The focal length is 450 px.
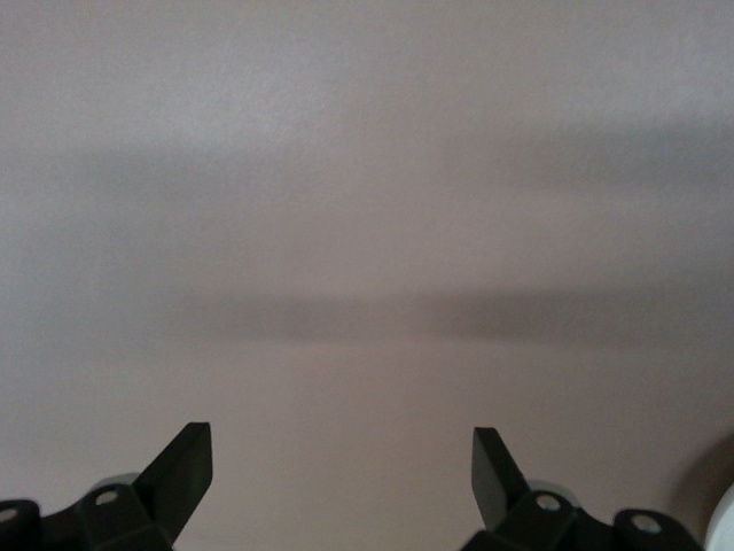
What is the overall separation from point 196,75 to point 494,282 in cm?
21.6

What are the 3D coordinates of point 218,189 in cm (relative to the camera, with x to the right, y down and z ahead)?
(-9.6, -5.7, 27.9)

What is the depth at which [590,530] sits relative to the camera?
10.1cm

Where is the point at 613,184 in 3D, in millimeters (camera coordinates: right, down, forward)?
(134, -53, 244)

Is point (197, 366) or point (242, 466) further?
point (242, 466)

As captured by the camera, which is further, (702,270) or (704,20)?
(702,270)

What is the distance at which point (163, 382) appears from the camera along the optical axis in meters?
0.334

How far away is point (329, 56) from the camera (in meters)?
0.245

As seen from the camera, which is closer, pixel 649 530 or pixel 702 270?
pixel 649 530

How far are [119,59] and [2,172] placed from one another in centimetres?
12.1

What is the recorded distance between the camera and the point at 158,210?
0.951ft

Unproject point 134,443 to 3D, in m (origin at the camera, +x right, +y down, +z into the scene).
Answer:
(-0.191, 0.132, 0.358)

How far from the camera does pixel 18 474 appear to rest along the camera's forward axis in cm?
39.0

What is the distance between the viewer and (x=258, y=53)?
25.0 cm

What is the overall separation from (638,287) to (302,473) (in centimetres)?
26.7

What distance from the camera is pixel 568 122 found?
0.237 m

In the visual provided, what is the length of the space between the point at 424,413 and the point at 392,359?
46mm

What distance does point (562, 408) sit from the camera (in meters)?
0.291

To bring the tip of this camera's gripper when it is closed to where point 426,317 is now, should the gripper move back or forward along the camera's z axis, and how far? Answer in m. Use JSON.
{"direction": "forward", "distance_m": 0.120}

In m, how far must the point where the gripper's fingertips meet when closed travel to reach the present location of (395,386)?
0.143

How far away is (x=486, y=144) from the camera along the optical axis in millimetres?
247

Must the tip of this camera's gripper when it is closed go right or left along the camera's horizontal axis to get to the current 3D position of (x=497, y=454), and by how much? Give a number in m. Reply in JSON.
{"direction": "right", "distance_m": 0.047}

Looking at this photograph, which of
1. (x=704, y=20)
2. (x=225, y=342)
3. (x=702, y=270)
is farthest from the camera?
(x=225, y=342)

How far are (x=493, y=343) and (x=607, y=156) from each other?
126 mm

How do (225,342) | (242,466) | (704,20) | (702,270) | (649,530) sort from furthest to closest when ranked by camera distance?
(242,466) > (225,342) > (702,270) > (704,20) > (649,530)

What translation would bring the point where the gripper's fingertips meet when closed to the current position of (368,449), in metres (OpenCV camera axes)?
(0.009, 0.061, 0.160)

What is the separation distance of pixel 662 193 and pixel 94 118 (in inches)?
13.36
